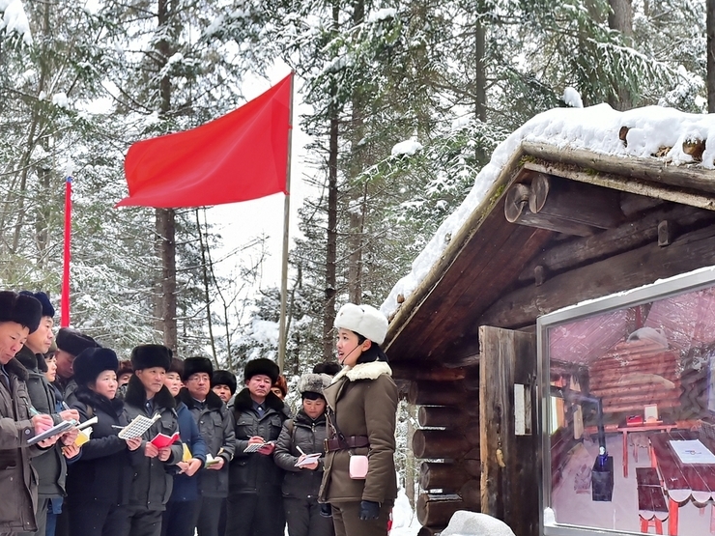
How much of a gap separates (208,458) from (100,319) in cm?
1253

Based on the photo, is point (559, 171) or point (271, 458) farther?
point (271, 458)

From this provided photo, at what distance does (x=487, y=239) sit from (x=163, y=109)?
11232mm

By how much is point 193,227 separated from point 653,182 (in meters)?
18.6

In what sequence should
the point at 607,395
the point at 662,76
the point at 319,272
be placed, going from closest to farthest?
the point at 607,395, the point at 662,76, the point at 319,272

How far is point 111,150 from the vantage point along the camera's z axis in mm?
19028

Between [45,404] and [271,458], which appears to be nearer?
[45,404]

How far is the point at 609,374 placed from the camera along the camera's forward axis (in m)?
5.73

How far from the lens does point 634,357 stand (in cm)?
555

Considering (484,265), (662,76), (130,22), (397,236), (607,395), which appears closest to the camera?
(607,395)

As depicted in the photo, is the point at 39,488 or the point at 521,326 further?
the point at 521,326

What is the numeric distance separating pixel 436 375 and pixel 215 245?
1579cm

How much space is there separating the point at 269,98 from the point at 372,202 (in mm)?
10897

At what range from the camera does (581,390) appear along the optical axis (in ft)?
19.5

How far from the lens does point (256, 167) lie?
10.9 m

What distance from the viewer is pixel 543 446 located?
6.05 metres

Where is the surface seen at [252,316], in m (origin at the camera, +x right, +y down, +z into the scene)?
(-2.68, 1.23, 23.40)

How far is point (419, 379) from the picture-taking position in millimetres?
9053

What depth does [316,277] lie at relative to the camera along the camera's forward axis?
2868cm

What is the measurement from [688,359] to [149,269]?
55.5ft

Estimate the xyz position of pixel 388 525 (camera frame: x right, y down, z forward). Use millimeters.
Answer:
(212, 1761, 6286)

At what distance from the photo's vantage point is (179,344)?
2599 centimetres

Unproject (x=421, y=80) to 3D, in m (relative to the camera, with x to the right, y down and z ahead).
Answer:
(0.98, -2.90, 14.56)
